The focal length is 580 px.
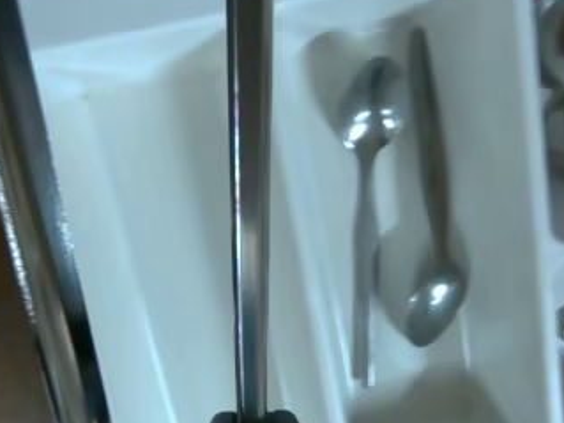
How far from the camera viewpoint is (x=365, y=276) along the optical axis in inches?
9.79

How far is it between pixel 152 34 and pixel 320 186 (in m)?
0.092

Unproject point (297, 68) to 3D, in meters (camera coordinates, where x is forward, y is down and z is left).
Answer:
(0.226, -0.055, -0.006)

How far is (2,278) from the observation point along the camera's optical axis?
0.228 meters

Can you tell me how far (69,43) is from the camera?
175 mm

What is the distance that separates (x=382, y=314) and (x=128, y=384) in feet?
0.377

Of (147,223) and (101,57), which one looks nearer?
(101,57)

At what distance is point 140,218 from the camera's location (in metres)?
0.232

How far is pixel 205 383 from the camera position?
0.814 feet

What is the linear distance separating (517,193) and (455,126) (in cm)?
3.7

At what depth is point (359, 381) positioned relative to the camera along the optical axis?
0.835ft

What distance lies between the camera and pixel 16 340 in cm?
23.3

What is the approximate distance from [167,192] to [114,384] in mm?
85

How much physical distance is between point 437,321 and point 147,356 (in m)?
0.126

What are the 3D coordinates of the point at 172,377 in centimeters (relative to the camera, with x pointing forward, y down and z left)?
(24.6, 7.3, 4.8)

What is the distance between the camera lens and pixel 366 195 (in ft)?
0.800

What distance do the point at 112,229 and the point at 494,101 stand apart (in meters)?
0.151

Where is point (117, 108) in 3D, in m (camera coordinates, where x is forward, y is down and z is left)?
(0.223, -0.040, 0.064)

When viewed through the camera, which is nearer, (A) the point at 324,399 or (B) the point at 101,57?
(B) the point at 101,57

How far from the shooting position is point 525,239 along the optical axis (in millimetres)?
204

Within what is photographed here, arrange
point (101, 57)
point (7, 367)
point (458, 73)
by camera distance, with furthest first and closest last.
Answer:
point (7, 367) → point (458, 73) → point (101, 57)

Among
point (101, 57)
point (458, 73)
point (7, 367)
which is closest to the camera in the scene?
point (101, 57)
